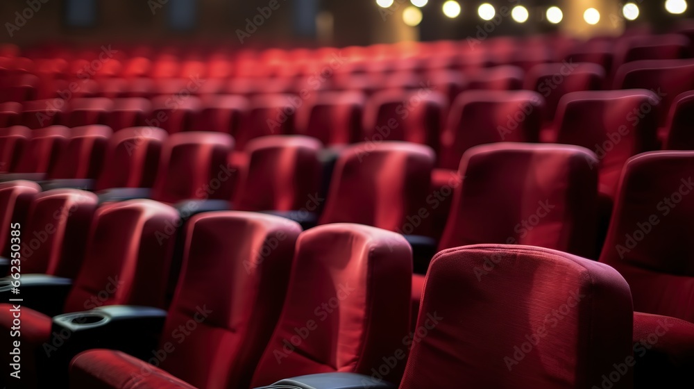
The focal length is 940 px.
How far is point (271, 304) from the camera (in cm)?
304.2
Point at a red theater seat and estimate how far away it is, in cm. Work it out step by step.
Pixel: (381, 186)
Endpoints: (327, 199), (429, 176)
Apparent size = √((429 - 327)² + (199 - 176)²) = 105 px
Physical size ≈ 43.1 cm
Distance = focal length · physical size / apparent size = 940 · 43.1 / 105 = 385.8 cm
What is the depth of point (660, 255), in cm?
291.8
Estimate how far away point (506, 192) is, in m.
3.334
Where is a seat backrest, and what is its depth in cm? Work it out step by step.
Pixel: (525, 198)
Endpoints: (452, 201), (597, 194)
Apparent size = √((597 - 452)² + (201 - 194)²) = 145 px
Physical size ≈ 50.2 cm
Distance = focal length · physical size / apparent size = 940 · 50.2 / 145 = 325.4 cm
